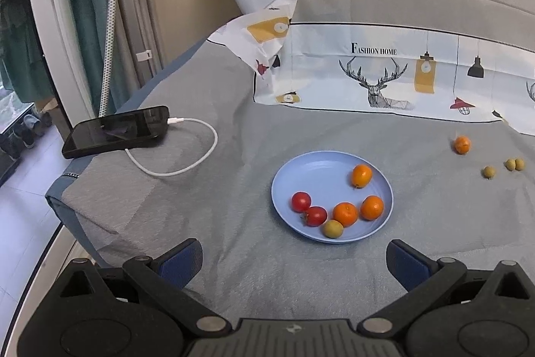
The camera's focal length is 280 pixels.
Operator: In the horizontal range covered by the yellow-green fruit at column 333, row 228 and the black phone at column 140, row 127, is the black phone at column 140, row 127 at the left or right end?
(A) right (B) left
Robot: B
Operator: Drawing a vertical divider line midway between the yellow-green fruit at column 333, row 228 and the black phone at column 140, row 127, which side of it is the black phone at column 140, row 127 on, right or left?
(A) left (B) right
Robot: A
Operator: If the photo were a map with north at the top, would the yellow-green fruit at column 333, row 228 be north of the black phone at column 140, row 127?
(A) no (B) yes
Robot: A
